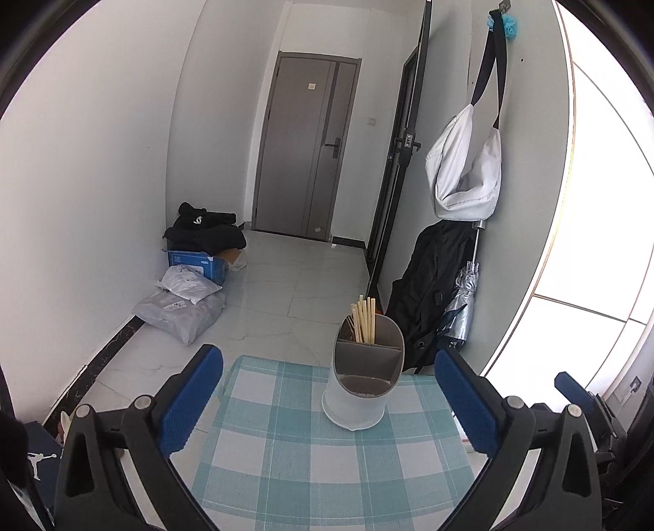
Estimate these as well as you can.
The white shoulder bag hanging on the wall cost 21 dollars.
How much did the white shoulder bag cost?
21 dollars

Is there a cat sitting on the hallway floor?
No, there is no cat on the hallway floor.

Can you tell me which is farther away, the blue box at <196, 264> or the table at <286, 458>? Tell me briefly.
That's the blue box.

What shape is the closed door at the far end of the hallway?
A tall rectangle

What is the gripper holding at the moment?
The gripper is not holding anything.

